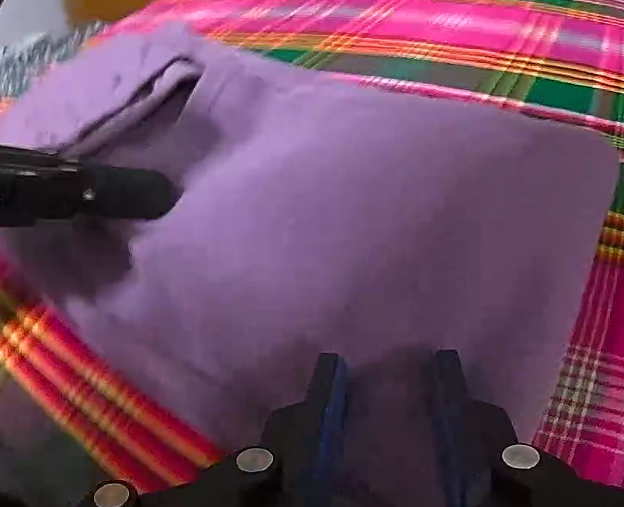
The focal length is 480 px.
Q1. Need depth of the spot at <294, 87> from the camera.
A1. 230 mm.

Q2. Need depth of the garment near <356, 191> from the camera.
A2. 164 mm.

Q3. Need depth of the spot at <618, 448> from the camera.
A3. 104 mm.

